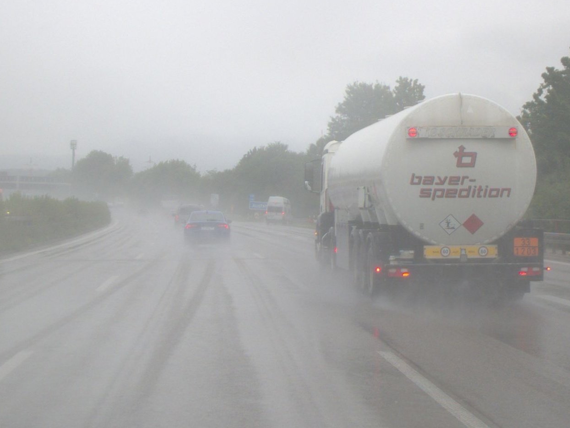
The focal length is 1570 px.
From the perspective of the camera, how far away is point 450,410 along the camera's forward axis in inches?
910

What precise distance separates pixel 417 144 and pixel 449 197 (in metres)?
0.91

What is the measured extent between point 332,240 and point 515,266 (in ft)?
8.96

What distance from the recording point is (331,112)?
23340 mm

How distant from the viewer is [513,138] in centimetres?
2319

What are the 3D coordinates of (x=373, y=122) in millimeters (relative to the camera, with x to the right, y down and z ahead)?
(1318, -1354, 23332)

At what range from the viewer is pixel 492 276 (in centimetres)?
2301

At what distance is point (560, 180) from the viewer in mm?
23250

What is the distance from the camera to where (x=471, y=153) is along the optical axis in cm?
2320

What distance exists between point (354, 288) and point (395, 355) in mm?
1171

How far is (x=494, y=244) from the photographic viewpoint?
23.3m

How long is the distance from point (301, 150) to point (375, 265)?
2.03 m

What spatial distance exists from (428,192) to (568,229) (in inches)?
83.7

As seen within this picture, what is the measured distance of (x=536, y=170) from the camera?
2321 centimetres

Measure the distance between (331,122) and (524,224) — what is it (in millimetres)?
3229

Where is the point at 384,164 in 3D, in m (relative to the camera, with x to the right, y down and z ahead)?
(1.48, -0.73, 23.37)

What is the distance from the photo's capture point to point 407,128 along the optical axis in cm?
2324

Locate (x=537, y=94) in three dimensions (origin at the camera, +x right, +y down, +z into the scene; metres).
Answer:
(3.73, -1.74, 23.29)
